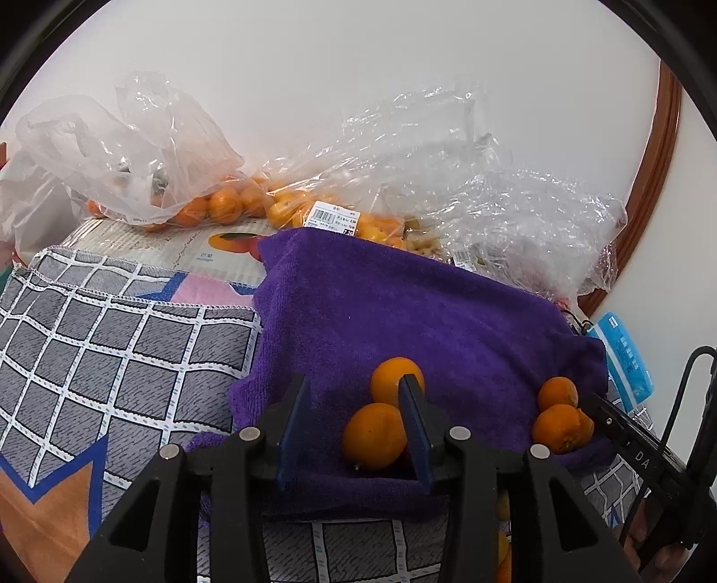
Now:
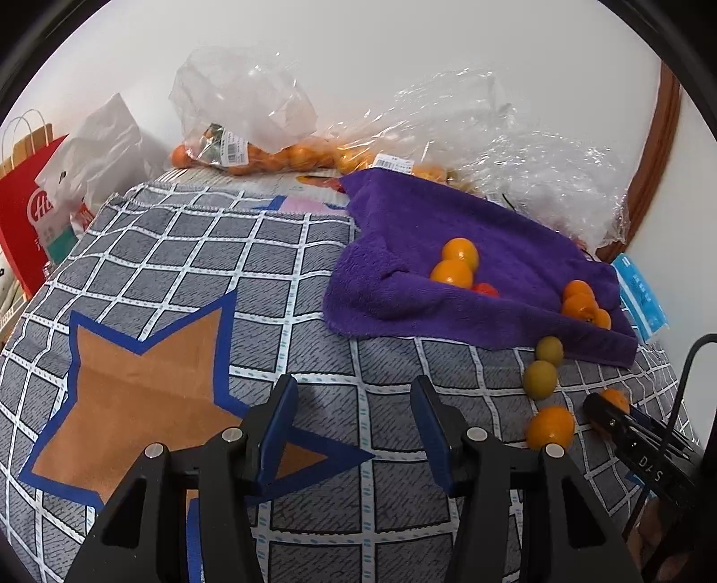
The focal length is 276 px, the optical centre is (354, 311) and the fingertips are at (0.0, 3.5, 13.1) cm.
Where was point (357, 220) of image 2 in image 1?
[263, 319]
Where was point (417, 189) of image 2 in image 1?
[358, 256]
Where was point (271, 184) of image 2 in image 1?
[176, 252]
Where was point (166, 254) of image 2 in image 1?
[51, 364]
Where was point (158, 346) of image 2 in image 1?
[44, 500]
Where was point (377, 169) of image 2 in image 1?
[303, 232]
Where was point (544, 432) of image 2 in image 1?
out of view
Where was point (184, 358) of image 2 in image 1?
[65, 522]
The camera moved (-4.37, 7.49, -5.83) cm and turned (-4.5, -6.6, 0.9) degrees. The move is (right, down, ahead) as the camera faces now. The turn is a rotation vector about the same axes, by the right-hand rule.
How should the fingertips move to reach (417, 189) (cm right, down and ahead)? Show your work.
Match in image 1: (358, 256)
Lens distortion: too large to triangulate
Depth ≈ 29.4 cm
Right of the camera ≈ 7.4 cm
Down from the camera ≈ -14.2 cm
Offset = (right, down, depth) − fingertips = (7.4, -14.2, 29.4) − (0.0, 3.5, 13.1) = (7.4, -17.7, 16.3) cm
If I closed now, would that point be between the fingertips? no
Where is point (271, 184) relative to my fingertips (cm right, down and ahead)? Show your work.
Match in image 1: (176, 252)
Lens distortion: too large to triangulate
Depth ≈ 28.1 cm
Right of the camera ≈ -9.5 cm
Down from the camera ≈ -14.4 cm
Offset = (right, down, depth) − fingertips = (-9.5, -14.4, 28.1) − (0.0, 3.5, 13.1) = (-9.5, -17.9, 15.0) cm
If I closed now, would that point be between the fingertips? no
